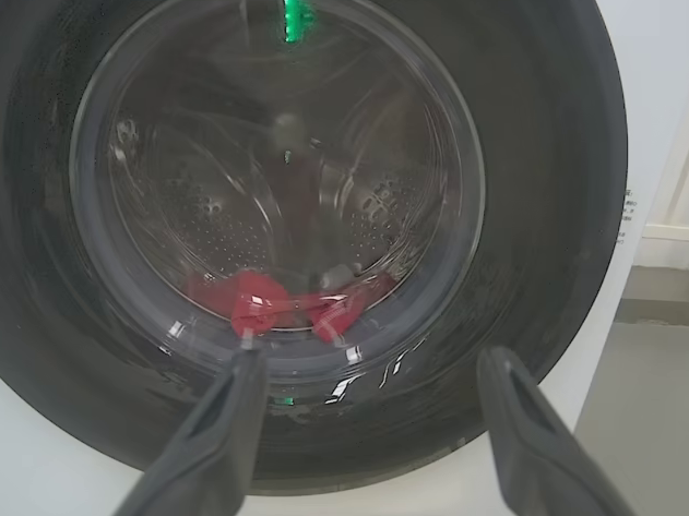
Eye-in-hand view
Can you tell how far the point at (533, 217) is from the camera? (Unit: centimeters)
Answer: About 40.2cm.
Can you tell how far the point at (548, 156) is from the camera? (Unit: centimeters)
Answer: About 38.3cm.
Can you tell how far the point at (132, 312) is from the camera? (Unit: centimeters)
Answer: About 44.9cm.
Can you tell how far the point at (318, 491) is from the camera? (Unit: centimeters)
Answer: About 46.1cm.
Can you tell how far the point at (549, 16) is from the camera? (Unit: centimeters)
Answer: About 34.3cm.
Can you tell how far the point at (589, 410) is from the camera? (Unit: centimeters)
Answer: About 103.2cm.
